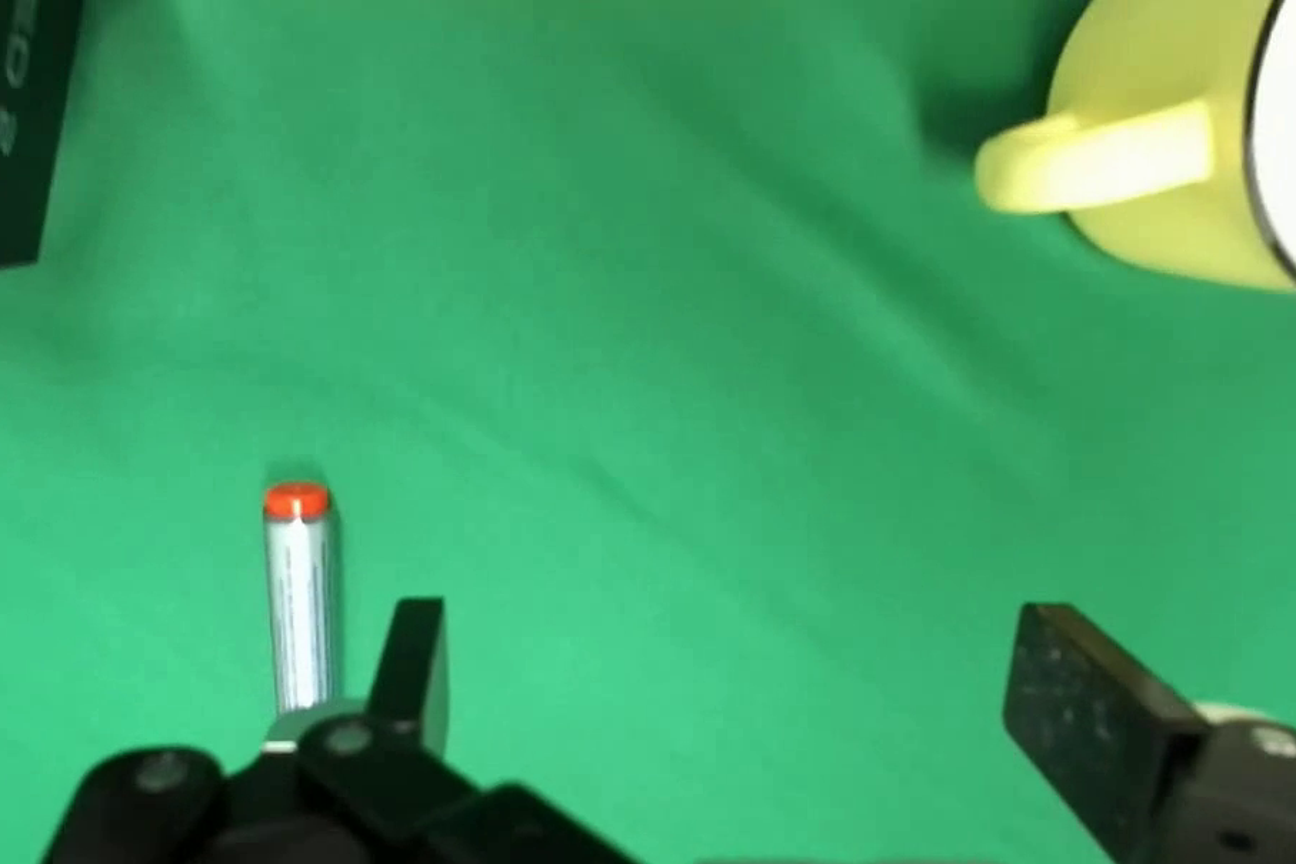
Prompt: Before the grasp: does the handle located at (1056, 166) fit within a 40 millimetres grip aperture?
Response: yes

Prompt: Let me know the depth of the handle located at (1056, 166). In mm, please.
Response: 230

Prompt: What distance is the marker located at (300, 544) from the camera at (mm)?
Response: 298

